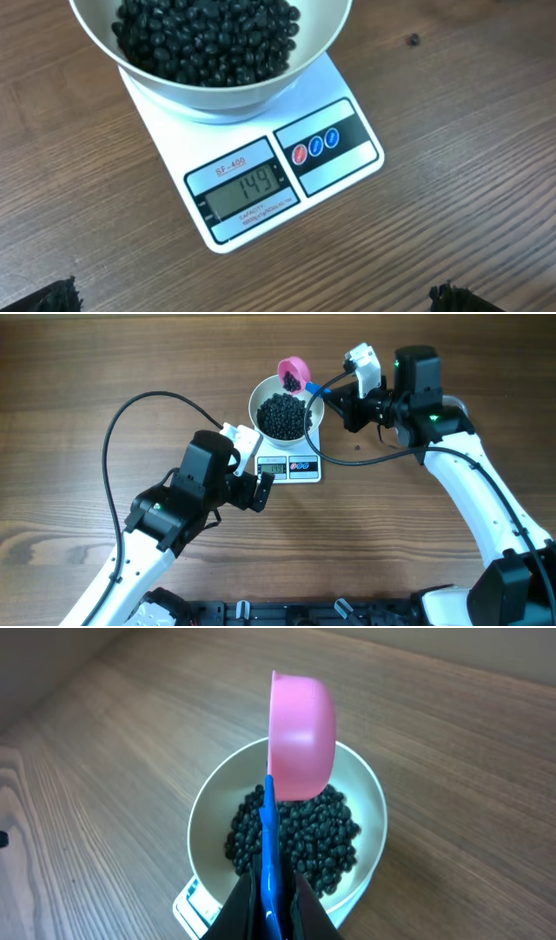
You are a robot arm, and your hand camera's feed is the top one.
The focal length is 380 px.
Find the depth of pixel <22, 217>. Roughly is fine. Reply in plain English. From where the picture was taken, pixel <22, 217> is about 26 centimeters away.
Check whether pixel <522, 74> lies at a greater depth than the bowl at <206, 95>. Yes
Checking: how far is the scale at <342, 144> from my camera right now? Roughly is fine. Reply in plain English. Looking through the camera, the scale at <342, 144> is about 29 centimeters away.
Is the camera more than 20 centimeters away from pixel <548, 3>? Yes
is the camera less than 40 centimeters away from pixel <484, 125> Yes
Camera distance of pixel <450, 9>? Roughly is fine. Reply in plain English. The estimated depth of pixel <450, 9> from the camera is 37 centimeters.
